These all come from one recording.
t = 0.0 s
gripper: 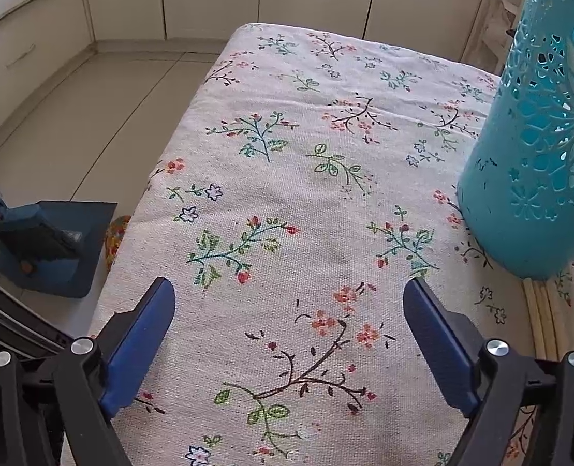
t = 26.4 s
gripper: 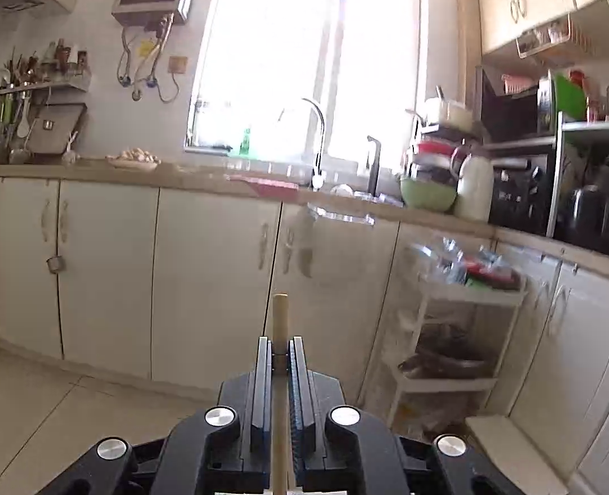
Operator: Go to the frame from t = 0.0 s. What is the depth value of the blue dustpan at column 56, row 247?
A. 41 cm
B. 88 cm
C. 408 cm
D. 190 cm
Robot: A
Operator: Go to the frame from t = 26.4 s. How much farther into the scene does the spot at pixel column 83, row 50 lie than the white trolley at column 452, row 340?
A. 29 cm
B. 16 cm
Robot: A
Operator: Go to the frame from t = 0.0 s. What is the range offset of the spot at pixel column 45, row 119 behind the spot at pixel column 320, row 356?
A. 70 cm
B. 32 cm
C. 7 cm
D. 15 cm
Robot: A
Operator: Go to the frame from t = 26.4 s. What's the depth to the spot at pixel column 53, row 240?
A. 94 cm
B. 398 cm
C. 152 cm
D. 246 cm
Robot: A
